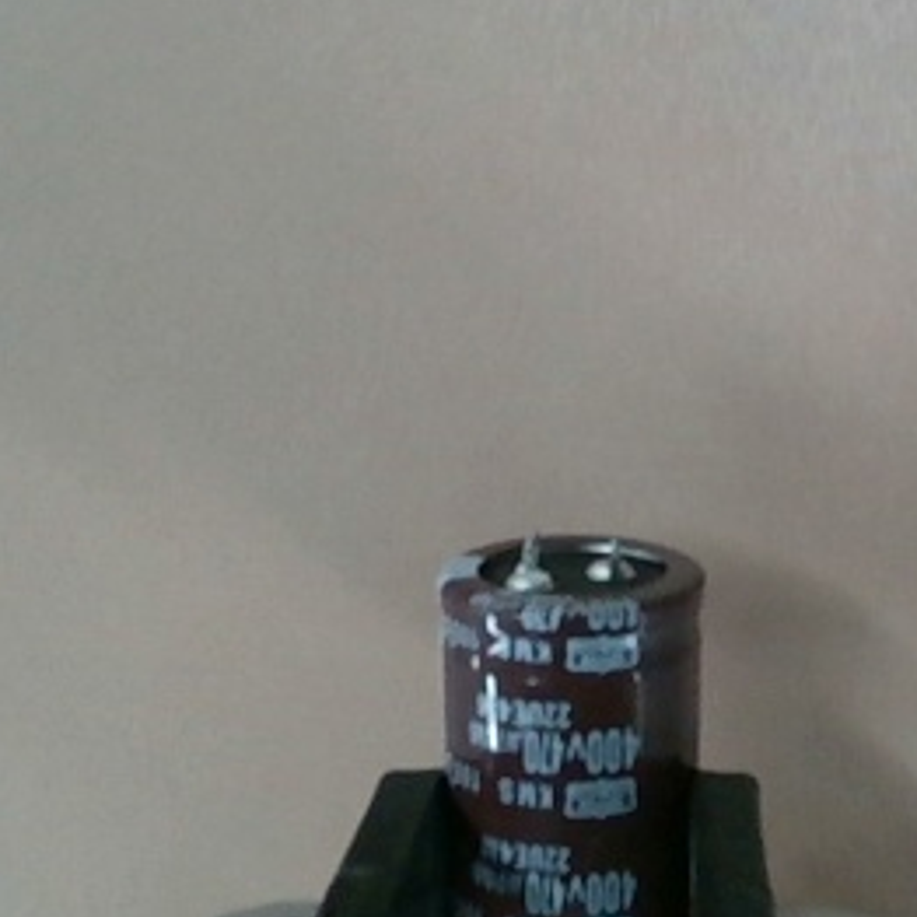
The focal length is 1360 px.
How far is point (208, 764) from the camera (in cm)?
23.6
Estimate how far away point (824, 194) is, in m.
0.194
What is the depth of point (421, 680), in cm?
22.1
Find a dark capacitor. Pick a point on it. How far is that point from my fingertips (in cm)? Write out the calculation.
Where the fingertips would meet: at (563, 898), depth ≈ 16.4 cm
Dark capacitor: at (568, 761), depth ≈ 14.4 cm
Ahead = object depth - fingertip depth = 14.4 - 16.4 = -2.0 cm
Right of the fingertips ≈ 0.2 cm
Down from the fingertips ≈ -2.2 cm
Straight-line distance = √(ahead² + right² + down²) = √((-2.0)² + 0.2² + (-2.2)²) = 3.0 cm
